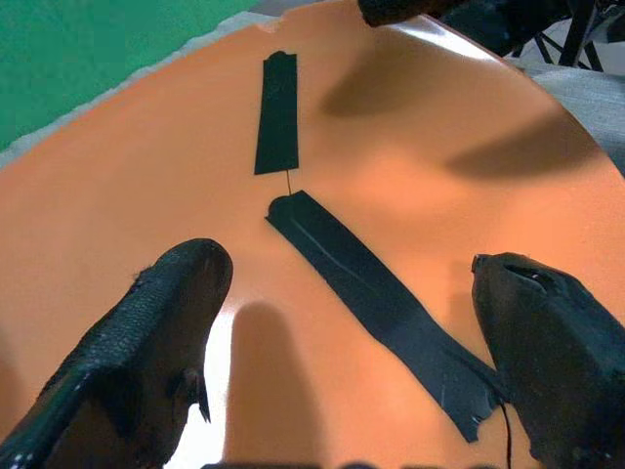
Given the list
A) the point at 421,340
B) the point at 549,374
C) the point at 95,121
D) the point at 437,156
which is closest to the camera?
the point at 549,374

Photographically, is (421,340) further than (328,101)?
No

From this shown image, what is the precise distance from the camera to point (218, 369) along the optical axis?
0.106m

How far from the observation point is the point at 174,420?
7.1cm

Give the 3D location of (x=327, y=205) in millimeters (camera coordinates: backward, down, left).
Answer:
(-133, -10, -4)

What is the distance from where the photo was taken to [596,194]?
0.358 ft

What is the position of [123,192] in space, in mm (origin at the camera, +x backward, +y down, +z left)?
(-158, -17, 74)

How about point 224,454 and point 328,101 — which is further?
point 328,101

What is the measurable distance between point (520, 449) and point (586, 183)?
74 mm

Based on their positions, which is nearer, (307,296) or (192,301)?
(192,301)

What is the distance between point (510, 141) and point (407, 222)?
4.4cm

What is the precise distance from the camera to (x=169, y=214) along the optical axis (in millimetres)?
146

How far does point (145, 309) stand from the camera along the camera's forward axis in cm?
6.7

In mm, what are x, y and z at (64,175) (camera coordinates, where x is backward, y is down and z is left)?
(-169, -25, 104)

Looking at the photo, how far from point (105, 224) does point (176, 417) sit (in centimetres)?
10.2

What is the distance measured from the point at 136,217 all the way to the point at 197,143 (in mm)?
39

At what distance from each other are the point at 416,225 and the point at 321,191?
3.4 centimetres

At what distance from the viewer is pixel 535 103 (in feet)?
0.437

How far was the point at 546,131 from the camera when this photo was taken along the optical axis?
0.414 feet

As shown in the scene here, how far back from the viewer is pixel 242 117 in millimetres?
168

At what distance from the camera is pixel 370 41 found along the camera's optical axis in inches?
6.82

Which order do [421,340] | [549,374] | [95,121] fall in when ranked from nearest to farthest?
[549,374], [421,340], [95,121]

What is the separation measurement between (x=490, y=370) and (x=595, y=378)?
32 mm
